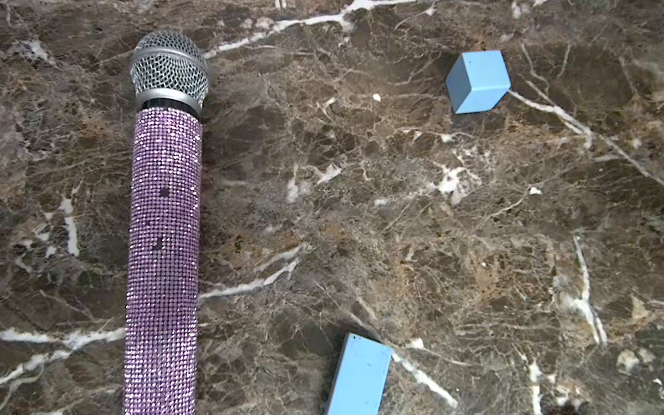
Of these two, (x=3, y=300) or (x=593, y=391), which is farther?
(x=593, y=391)

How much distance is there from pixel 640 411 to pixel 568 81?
0.235 metres

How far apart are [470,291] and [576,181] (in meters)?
0.121

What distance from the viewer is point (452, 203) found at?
27.2 cm

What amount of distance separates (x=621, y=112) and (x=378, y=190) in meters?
0.216

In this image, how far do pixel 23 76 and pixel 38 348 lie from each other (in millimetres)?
183

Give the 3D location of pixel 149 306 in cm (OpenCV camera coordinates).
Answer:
(-9.7, 4.9, 19.0)

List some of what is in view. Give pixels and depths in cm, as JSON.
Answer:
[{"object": "sparkly purple microphone", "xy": [162, 278], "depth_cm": 19.5}]

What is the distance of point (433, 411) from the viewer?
22.5 cm

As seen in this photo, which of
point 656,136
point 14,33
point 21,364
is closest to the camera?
point 21,364

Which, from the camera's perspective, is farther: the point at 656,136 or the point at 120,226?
the point at 656,136

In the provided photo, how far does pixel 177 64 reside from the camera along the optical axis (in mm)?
230

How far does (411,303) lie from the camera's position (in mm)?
246

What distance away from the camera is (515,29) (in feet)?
1.086

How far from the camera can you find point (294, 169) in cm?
26.7

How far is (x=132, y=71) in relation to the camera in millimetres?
234

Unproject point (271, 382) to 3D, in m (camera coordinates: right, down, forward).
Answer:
(-0.038, 0.101, 0.220)

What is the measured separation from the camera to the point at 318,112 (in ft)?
0.932
